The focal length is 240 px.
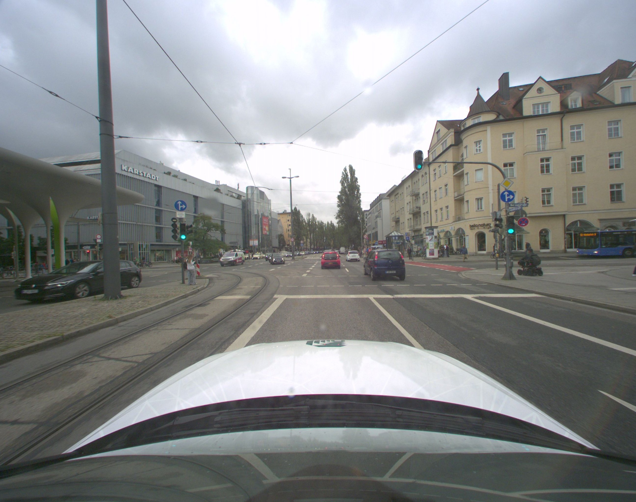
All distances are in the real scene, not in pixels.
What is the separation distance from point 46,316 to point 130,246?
4827 centimetres

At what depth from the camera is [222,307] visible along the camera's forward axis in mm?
6667

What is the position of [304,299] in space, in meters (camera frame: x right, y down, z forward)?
(-0.57, 1.58, 7.66)

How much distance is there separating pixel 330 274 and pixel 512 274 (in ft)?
32.9

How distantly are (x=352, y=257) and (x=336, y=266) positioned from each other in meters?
11.8

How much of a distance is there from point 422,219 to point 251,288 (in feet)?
157

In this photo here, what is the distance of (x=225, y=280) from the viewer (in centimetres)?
1345

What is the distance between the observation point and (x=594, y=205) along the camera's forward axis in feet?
94.5

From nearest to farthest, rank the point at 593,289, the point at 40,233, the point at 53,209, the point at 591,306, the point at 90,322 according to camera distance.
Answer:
1. the point at 90,322
2. the point at 591,306
3. the point at 593,289
4. the point at 53,209
5. the point at 40,233

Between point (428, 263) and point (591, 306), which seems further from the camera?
point (428, 263)

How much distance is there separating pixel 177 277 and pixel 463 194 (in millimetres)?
37528

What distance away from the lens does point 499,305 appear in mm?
6576

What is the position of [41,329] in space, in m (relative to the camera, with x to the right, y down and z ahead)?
(-5.46, 1.53, 4.62)

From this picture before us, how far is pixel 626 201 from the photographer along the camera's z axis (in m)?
28.2

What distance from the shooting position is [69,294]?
8.91 m

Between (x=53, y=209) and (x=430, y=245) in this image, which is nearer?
(x=53, y=209)

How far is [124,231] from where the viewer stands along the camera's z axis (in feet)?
152

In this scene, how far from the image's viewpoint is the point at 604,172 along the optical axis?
93.9 ft

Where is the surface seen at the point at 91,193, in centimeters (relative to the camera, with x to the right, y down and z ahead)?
(-1667, -398, 1717)

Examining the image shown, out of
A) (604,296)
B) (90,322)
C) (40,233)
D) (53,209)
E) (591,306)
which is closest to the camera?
(90,322)

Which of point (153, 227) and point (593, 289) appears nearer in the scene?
point (593, 289)

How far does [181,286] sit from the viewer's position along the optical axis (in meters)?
11.5

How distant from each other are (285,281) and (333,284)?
9.28 feet
